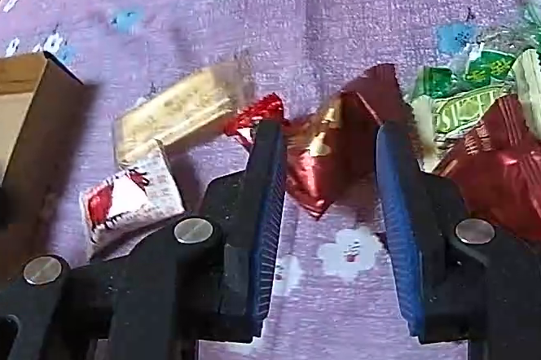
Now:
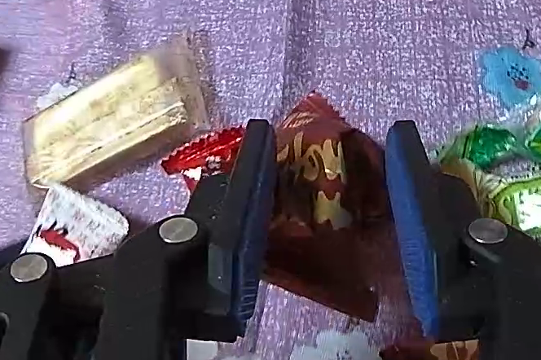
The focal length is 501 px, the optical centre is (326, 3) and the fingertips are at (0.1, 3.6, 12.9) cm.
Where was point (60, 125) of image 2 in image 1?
[141, 120]
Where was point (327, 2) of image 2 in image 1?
[331, 10]
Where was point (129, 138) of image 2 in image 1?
[192, 124]
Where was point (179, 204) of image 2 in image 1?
[233, 160]
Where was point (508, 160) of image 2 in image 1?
[455, 92]
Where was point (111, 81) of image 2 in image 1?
[179, 87]
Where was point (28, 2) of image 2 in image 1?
[110, 47]
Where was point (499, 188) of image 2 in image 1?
[442, 104]
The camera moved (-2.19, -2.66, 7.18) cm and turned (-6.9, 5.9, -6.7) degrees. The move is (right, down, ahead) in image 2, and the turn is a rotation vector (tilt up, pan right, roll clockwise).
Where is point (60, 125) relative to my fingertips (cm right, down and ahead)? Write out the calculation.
In image 1: (141, 120)
Lens distortion: too large to triangulate
Estimated depth ~ 17.2 cm
Right of the camera ~ -10.4 cm
Down from the camera ~ 4.8 cm
From the fingertips = (right, down, depth) - fingertips = (-10.4, 4.8, 17.2) - (0.1, 3.6, 12.9) = (-10.5, 1.2, 4.3) cm
Between the fingers? no
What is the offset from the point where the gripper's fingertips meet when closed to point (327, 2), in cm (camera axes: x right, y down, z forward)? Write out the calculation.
In image 1: (331, 10)
Lens distortion: small
Without the rotation = (331, 10) rotated by (6.9, -5.9, 6.7) degrees = (282, -53)
Disparity in y = -53 - 2 = -55 px
Pixels from centre = -53 - 3 = -56 px
Depth = (focal length * move down - pixels from centre * move ahead) / disparity = (501 * (-2.66) - (-56) * 7.18) / (-55) = (-1332.66 - (-402.08)) / (-55) = -930.58 / (-55) = 16.9 cm
Right of the camera = (x - centre x) * depth / focal length = (327 - 326) * 16.9 / 501 = 0.0 cm
Down from the camera = (y - centre y) * depth / focal length = (2 - 3) * 16.9 / 501 = 0.0 cm
From the fingertips = (right, down, depth) - fingertips = (0.0, 0.0, 16.9) - (0.1, 3.6, 12.9) = (-0.1, -3.6, 4.0) cm
Between the fingers? no
